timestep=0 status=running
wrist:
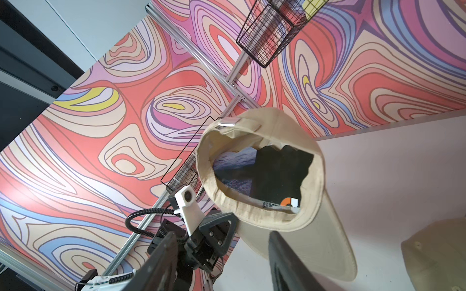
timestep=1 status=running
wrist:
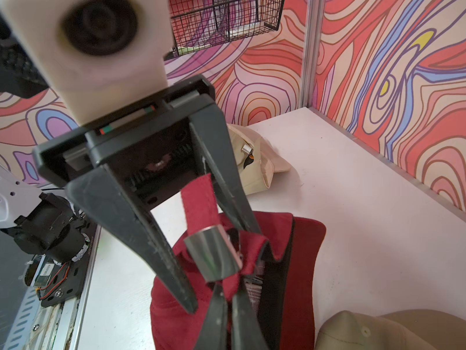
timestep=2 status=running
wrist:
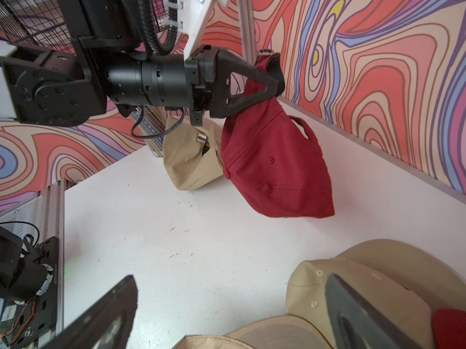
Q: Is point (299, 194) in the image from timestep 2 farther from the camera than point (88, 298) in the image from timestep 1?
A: no
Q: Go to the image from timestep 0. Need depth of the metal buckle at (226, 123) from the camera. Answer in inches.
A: roughly 7.9 in
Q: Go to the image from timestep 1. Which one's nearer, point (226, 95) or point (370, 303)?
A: point (370, 303)
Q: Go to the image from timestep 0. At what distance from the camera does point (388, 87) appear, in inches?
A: roughly 18.2 in
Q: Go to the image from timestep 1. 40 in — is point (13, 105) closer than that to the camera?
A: yes
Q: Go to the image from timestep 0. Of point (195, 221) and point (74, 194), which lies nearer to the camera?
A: point (195, 221)
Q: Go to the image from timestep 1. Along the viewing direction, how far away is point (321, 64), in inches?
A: roughly 25.6 in
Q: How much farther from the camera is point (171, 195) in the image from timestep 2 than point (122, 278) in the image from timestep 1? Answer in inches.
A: 4.1 in
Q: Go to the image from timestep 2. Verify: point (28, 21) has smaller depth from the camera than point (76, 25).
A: no
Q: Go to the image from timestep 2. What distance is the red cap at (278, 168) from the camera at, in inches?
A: roughly 10.0 in
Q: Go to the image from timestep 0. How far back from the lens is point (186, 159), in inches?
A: roughly 29.7 in
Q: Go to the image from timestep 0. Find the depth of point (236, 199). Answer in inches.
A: roughly 11.4 in
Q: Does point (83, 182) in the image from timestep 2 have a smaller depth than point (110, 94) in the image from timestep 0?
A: yes
